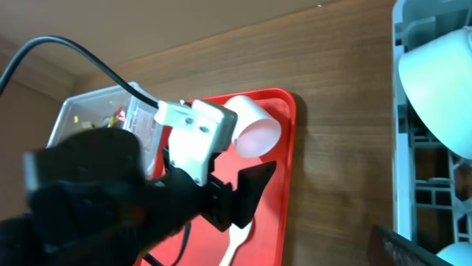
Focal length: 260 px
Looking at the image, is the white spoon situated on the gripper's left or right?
Left
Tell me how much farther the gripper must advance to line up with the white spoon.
Roughly 22.1 cm
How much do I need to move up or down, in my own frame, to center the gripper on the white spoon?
22.1 cm down
